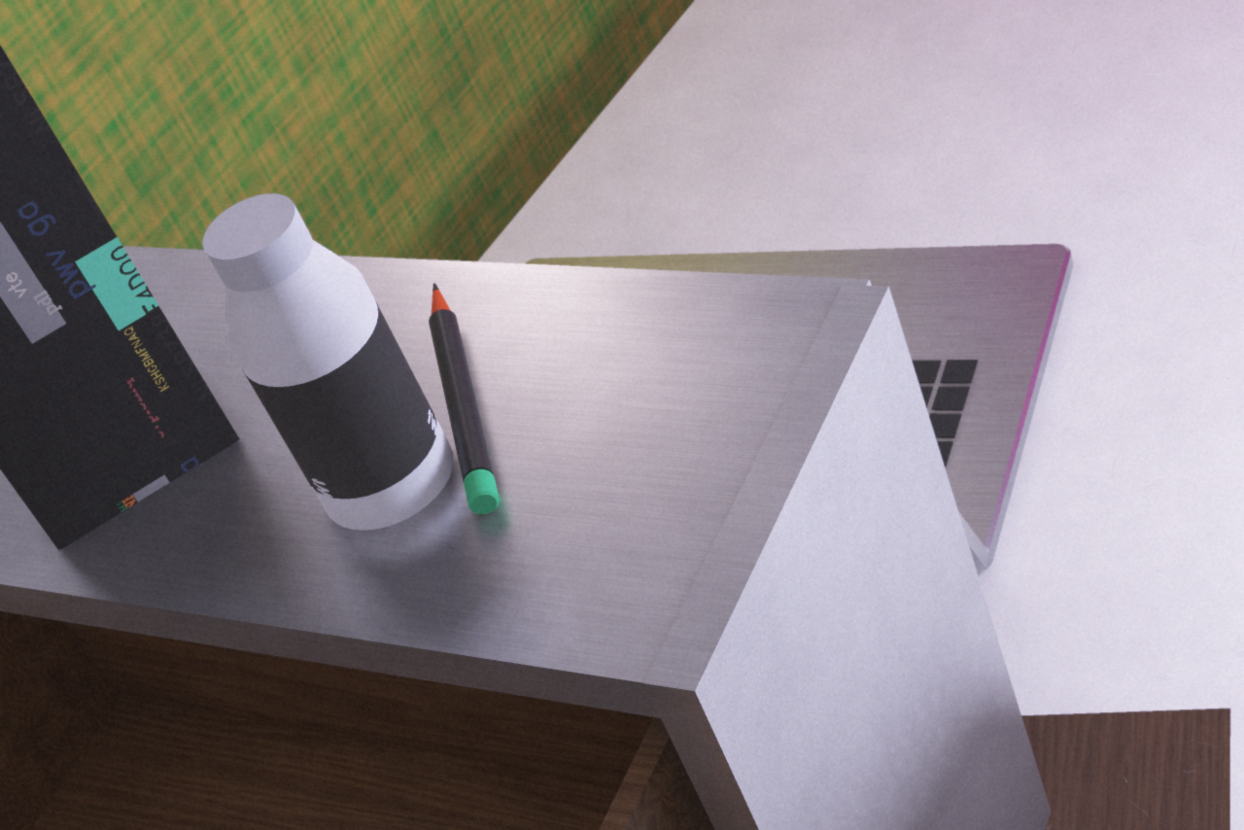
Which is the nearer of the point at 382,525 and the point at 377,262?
the point at 382,525

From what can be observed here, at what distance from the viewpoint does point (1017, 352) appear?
1.078 metres

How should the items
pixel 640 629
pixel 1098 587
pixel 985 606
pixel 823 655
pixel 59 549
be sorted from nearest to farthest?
1. pixel 640 629
2. pixel 823 655
3. pixel 59 549
4. pixel 985 606
5. pixel 1098 587

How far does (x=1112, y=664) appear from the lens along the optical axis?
36.86 inches

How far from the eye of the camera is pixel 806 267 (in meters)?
1.179

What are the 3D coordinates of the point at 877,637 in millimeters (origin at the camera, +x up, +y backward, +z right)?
(-74, -717, 85)

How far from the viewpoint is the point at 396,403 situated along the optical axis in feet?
2.219

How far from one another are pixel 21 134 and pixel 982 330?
22.52 inches

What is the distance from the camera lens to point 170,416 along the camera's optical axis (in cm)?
73.6

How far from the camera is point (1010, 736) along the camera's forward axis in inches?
33.09

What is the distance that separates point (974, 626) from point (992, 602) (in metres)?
0.190

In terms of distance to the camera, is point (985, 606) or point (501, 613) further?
point (985, 606)

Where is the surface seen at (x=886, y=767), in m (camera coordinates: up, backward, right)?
(-0.120, -0.732, 0.090)

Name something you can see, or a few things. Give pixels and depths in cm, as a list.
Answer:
- bottle (327, 366): 65.4 cm

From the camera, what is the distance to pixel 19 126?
661 millimetres

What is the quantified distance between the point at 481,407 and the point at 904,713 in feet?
0.590

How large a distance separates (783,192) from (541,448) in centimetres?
58.3

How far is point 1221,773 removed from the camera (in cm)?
87.9
